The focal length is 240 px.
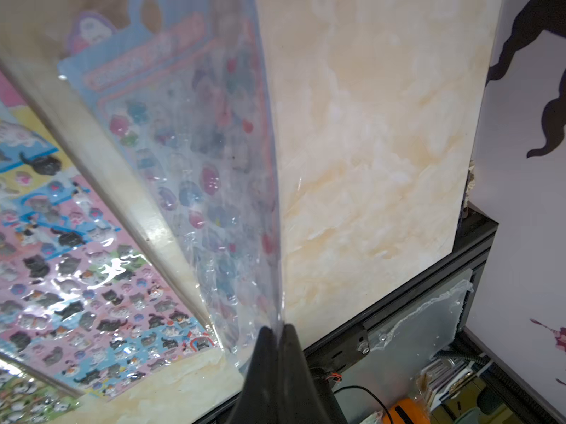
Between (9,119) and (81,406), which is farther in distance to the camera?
(81,406)

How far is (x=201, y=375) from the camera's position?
224 millimetres

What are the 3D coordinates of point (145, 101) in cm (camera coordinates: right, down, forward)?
(-6.4, -4.8, 10.8)

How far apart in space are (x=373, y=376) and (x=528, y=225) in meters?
0.296

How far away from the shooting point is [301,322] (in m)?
0.251

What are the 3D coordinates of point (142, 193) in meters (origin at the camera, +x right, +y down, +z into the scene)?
(-0.077, -0.009, 0.128)

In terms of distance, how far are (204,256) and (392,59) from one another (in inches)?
6.75

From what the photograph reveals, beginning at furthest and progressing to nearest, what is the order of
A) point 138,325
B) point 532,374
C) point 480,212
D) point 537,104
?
point 532,374 > point 480,212 > point 537,104 > point 138,325

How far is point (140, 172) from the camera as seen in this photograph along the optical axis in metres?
0.122

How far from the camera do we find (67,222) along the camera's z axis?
0.119m

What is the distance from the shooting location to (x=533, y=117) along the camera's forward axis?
0.786 ft

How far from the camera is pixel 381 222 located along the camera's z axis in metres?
0.226

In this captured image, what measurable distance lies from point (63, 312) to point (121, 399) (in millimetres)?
104

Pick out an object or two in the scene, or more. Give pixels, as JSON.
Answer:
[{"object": "pale blue sticker sheet", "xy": [208, 165]}]

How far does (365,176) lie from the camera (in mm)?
190

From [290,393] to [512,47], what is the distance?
0.325m

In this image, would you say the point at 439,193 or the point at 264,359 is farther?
the point at 439,193

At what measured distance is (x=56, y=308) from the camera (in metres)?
0.138
